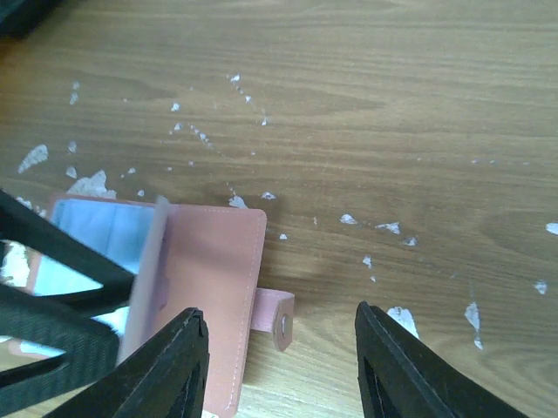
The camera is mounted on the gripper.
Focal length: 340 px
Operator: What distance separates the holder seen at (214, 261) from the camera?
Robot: 14.9 cm.
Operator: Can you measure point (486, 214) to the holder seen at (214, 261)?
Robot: 14.5 cm.
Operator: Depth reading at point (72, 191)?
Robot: 23.4 cm.
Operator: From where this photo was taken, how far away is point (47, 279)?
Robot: 19.8 cm.
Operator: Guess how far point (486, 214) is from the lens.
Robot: 18.2 cm.
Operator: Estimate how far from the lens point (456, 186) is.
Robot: 18.8 cm.
